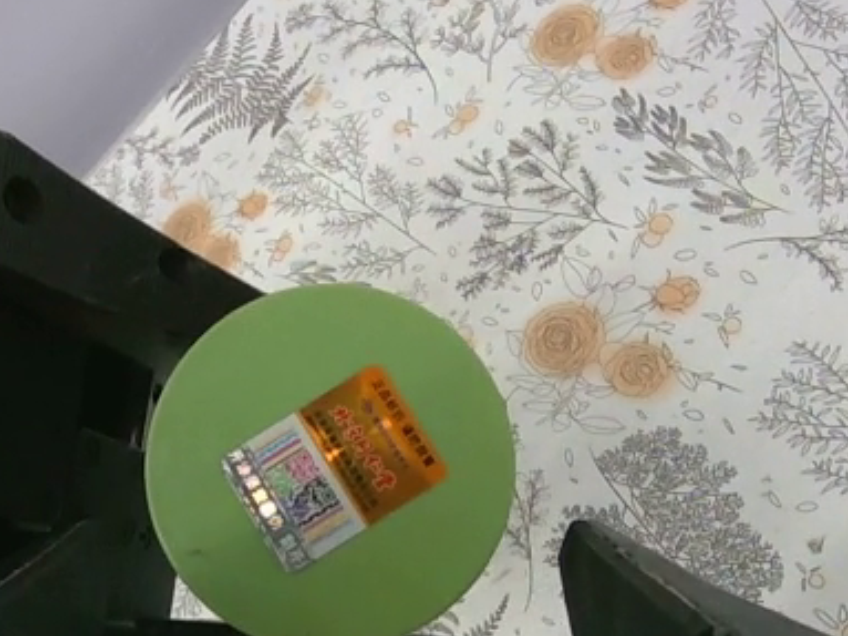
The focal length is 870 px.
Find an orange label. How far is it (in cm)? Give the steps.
Pixel: (366, 435)
Edge pixels: (336, 386), (409, 499)
Span in pixels = sqrt((409 - 336)**2 + (499 - 386)**2) = 135 px
Physical span ~ 1.8 cm
Depth = focal length * physical span / span in pixels = 870 * 1.8 / 135 = 11.6 cm
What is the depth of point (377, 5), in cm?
55.6
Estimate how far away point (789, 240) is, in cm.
38.1
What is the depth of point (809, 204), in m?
0.382
